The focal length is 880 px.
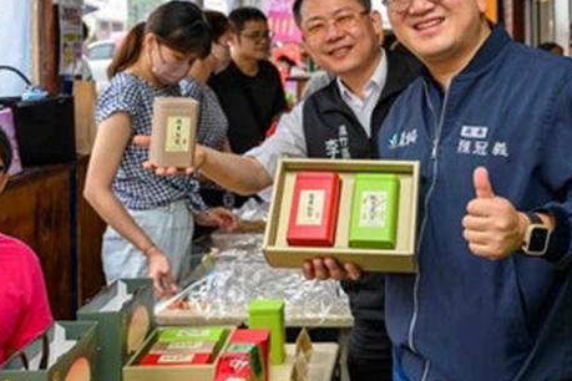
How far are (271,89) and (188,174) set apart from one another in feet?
6.12

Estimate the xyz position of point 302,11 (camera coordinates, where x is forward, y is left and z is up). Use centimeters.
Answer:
(239, -5, 48)

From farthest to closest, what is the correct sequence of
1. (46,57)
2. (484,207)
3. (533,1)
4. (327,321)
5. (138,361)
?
(533,1) > (46,57) > (327,321) > (138,361) > (484,207)

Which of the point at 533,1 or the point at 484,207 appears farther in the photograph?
the point at 533,1

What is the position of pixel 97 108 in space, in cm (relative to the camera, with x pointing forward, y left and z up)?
(289, 59, 26)

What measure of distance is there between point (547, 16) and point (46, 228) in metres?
8.37

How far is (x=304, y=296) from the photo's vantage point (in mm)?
2784

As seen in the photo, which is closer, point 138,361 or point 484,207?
point 484,207

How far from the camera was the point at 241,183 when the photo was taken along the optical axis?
2435 mm

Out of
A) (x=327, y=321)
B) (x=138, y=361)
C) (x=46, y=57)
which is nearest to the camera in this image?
(x=138, y=361)

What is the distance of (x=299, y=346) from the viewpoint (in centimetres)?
217

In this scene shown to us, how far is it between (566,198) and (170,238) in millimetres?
1699

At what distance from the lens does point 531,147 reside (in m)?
1.57

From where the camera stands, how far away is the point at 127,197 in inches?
116

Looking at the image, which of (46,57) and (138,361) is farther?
(46,57)

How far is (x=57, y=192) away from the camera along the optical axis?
415 cm

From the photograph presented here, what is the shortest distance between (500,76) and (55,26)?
3164 mm

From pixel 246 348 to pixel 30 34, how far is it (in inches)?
113

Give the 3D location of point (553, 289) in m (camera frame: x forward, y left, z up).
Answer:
(1.54, -0.49, -0.18)

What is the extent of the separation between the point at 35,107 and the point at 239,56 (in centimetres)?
121

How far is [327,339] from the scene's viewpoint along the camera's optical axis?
328 centimetres

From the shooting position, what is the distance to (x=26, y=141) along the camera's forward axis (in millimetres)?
3923

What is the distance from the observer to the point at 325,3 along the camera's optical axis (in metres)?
2.33
